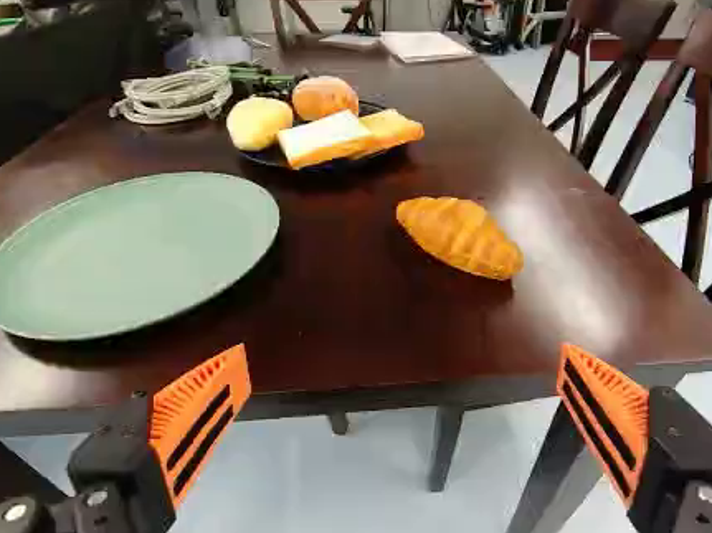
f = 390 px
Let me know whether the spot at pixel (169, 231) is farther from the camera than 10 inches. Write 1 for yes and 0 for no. 1
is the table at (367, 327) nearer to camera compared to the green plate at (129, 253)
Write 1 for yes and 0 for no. 1
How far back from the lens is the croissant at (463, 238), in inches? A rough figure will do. The croissant at (463, 238) sits about 13 inches away.
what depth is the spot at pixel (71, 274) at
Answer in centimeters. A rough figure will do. I'd estimate 39 centimeters.
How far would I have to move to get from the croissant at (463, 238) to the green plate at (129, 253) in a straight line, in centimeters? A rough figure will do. I'd say 31 centimeters.
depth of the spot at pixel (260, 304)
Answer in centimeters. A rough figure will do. I'd say 34 centimeters.
